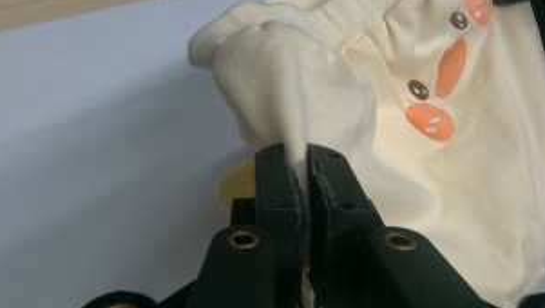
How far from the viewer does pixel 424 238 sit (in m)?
0.073

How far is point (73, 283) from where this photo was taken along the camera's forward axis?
207 millimetres

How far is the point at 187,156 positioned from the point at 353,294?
207 mm

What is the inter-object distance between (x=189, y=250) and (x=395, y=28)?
183 mm

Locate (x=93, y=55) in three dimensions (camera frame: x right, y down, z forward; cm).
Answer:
(-13.4, -7.4, 28.9)

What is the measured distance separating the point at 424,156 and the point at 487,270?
0.070 metres

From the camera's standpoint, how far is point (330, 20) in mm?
215

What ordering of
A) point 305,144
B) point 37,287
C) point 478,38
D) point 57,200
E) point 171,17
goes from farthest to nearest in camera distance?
point 171,17
point 478,38
point 57,200
point 37,287
point 305,144

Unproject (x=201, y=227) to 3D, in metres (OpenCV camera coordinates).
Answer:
(-0.045, 0.047, 0.249)

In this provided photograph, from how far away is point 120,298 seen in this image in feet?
0.197

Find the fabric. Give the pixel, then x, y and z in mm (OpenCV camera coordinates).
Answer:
(314,71), at (16, -32, 154)

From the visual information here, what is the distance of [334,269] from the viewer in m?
0.081

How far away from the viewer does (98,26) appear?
1.001 ft

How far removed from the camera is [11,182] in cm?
22.2

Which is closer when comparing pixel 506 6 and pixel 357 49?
pixel 357 49

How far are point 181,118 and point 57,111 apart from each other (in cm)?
8.2

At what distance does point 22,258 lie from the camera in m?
0.205
